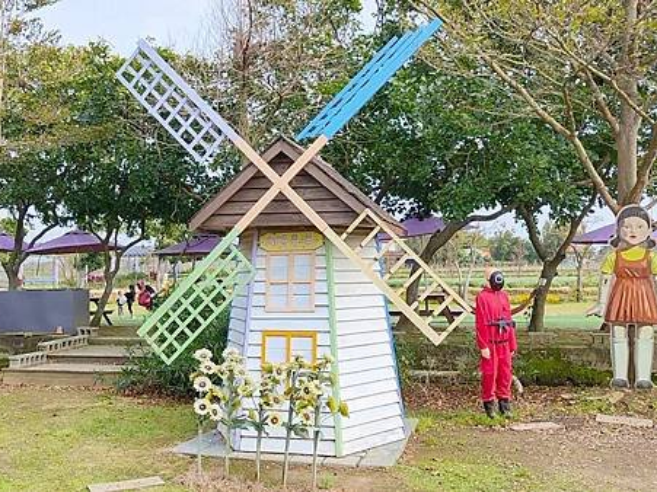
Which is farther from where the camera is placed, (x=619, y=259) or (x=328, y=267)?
(x=619, y=259)

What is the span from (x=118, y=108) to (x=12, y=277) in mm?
6054

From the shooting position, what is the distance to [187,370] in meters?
8.39

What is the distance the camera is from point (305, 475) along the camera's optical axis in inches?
220

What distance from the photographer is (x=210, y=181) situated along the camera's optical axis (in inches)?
471

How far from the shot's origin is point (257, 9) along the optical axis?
8.69 metres

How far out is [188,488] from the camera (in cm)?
509

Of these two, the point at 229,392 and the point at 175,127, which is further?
the point at 175,127

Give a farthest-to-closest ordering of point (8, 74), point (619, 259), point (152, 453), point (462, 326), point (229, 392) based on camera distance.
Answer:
1. point (462, 326)
2. point (8, 74)
3. point (619, 259)
4. point (152, 453)
5. point (229, 392)

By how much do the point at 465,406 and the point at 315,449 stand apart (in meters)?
3.29

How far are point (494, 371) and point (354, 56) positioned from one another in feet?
16.8

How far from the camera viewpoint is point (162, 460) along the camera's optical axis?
5872 mm

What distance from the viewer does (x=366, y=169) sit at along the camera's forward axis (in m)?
10.7

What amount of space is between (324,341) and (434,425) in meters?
1.76

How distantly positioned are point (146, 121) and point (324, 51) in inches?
112

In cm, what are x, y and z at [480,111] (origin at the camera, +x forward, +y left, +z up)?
(903, -181, 161)

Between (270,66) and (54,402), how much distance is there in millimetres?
4631

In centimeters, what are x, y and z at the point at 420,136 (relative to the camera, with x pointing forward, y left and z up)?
(985, -120, 144)

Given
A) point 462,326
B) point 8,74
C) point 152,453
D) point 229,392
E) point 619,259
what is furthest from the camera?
point 462,326

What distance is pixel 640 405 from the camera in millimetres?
7717

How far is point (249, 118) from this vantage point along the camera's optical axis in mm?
9466

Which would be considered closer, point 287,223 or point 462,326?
point 287,223

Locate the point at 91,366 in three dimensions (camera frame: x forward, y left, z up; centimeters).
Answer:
(992, 318, -161)
